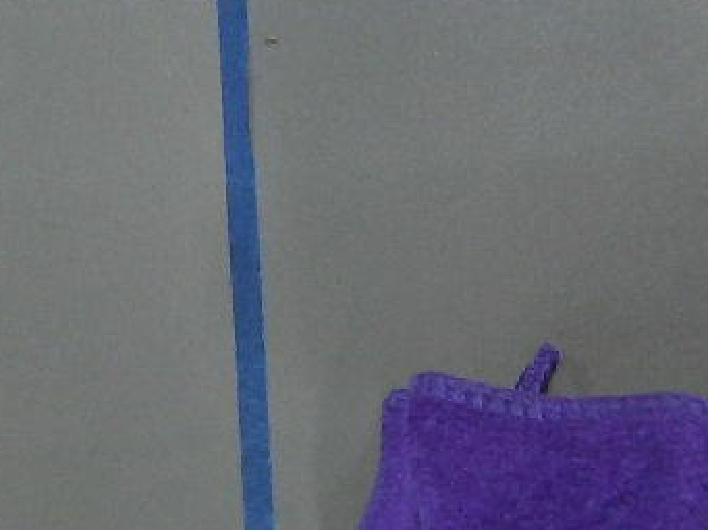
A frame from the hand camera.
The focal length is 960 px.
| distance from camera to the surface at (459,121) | 11.5 in. |
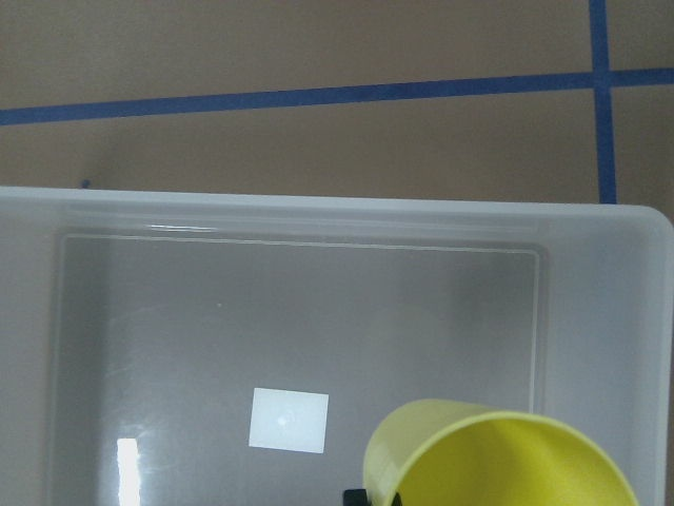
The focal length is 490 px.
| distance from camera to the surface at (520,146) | 10.9 in. |
